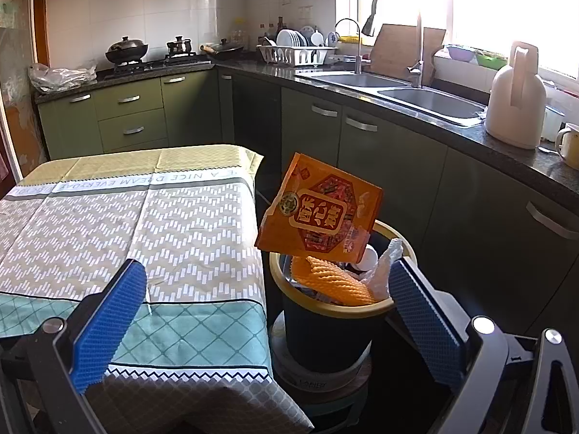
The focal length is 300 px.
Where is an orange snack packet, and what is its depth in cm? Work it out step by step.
Pixel: (319, 218)
Edge pixels: (305, 256), (338, 169)
Span in pixels = √((338 - 305)² + (256 - 169)²) = 93 px
Actual span ≈ 11.5 cm
Distance from the camera = focal length × actual span / span in pixels = 300 × 11.5 / 93 = 37.1 cm
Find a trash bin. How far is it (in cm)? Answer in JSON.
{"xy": [332, 334], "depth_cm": 39.8}
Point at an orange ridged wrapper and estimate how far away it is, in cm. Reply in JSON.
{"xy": [336, 281], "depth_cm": 35.4}
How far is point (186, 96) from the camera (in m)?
1.976
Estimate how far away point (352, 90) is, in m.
0.942
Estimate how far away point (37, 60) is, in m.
1.541
